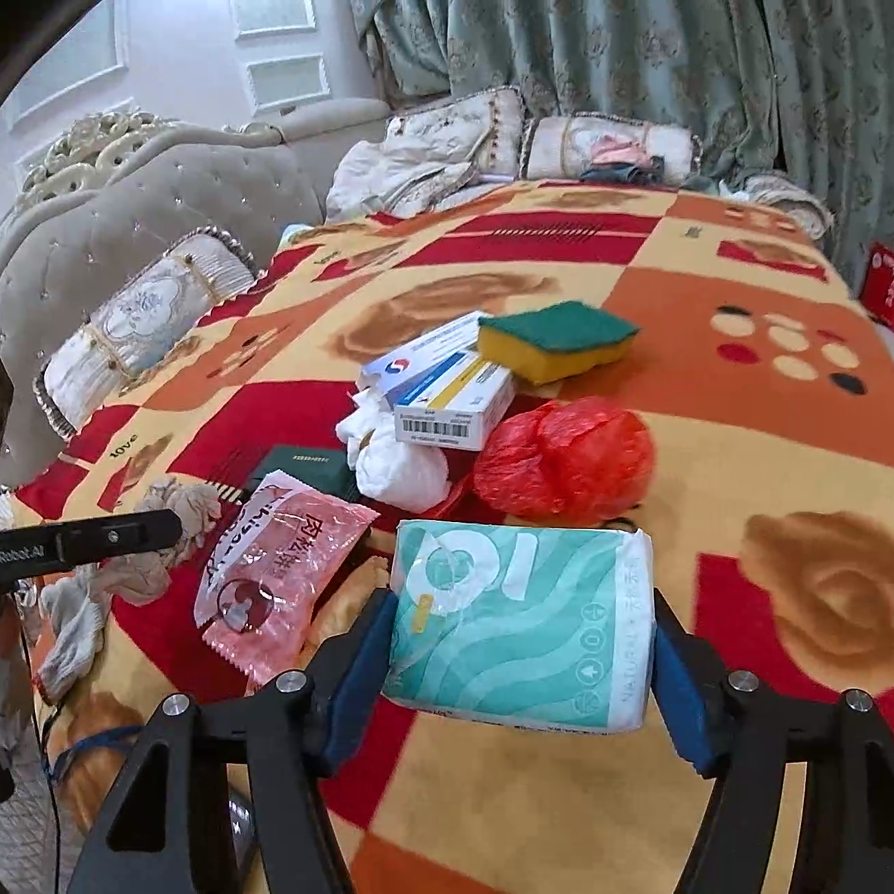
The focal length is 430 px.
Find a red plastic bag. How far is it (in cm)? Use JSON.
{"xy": [566, 461], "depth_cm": 17.8}
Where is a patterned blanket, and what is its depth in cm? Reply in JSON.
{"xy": [746, 439], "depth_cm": 22.9}
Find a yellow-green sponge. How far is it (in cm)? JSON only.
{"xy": [559, 337], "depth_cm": 25.3}
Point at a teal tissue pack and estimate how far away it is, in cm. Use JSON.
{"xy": [505, 584], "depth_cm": 10.4}
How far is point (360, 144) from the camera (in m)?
1.28
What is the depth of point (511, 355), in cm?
25.4
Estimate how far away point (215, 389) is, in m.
0.45
